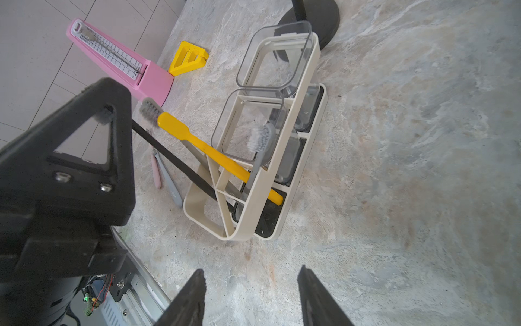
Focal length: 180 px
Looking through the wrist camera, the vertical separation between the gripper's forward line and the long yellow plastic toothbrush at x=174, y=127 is 53 millimeters up.
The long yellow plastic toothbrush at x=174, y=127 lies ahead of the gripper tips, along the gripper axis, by 84 millimeters.
